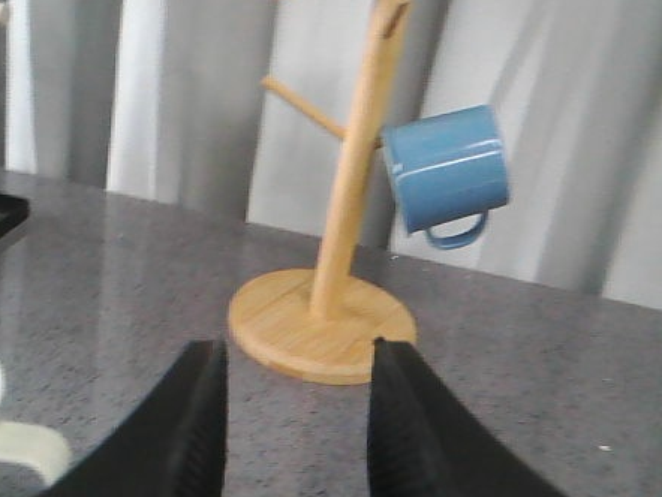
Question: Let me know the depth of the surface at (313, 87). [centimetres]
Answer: 59.7 cm

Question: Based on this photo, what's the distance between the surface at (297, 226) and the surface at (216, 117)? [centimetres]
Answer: 12.4 cm

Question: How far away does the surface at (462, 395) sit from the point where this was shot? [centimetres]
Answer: 47.8 cm

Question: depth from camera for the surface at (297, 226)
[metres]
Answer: 0.657 m

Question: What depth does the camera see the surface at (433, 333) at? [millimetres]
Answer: 542 mm

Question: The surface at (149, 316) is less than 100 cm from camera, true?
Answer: Yes

